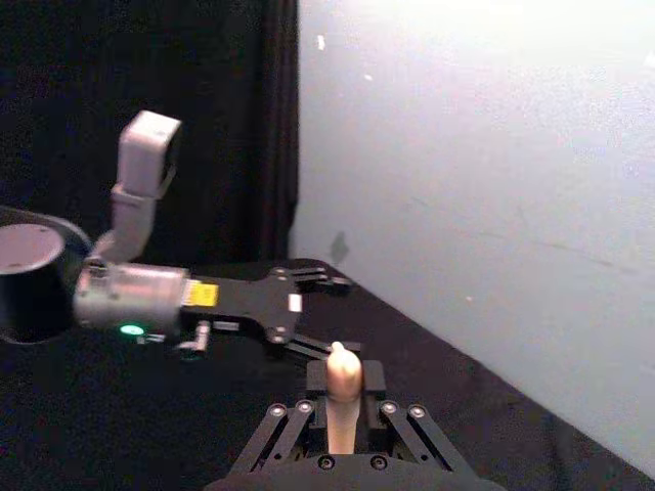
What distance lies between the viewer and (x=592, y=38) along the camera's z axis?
0.384 meters

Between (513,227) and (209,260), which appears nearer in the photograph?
(513,227)

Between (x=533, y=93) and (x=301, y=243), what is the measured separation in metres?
0.644

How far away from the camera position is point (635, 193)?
363 mm

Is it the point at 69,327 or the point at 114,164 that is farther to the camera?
the point at 114,164

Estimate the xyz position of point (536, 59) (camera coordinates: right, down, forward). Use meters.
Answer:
(0.229, -0.202, 0.433)

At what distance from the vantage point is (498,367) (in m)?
0.508

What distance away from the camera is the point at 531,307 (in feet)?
1.519

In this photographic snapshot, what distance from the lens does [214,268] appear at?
80.6 cm

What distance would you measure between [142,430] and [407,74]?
0.578 m

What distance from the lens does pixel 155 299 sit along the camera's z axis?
31.3 centimetres

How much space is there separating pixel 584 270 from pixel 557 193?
85 mm

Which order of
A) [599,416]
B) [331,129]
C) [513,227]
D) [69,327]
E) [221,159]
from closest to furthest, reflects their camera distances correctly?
[69,327] → [599,416] → [513,227] → [331,129] → [221,159]

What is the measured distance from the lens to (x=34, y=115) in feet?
2.481

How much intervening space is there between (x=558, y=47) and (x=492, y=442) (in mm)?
404

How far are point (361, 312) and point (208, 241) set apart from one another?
1.608 ft

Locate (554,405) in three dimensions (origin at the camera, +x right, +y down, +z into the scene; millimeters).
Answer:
(256, 179, 447)

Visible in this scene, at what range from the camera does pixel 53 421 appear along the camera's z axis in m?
0.368

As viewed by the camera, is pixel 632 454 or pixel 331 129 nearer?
pixel 632 454

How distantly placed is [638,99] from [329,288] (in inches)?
12.79

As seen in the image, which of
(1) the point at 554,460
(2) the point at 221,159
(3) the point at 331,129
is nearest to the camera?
(1) the point at 554,460

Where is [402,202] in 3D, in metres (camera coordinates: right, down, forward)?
(0.124, -0.070, 0.646)

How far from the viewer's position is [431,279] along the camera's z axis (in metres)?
0.604
